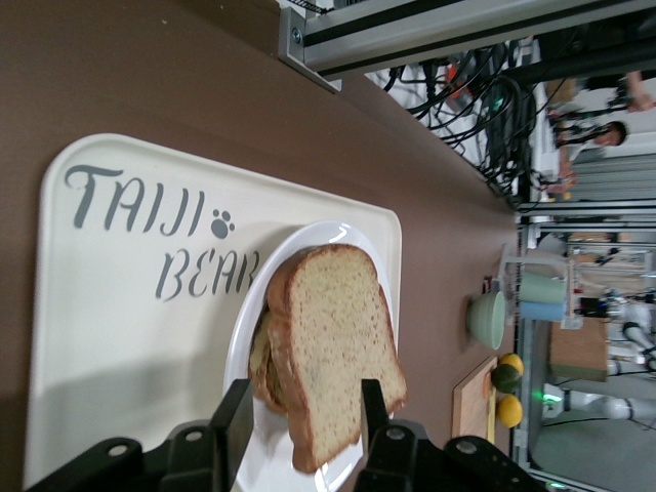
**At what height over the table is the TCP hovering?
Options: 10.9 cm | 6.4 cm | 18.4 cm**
10.9 cm

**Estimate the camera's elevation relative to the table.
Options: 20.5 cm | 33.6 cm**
20.5 cm

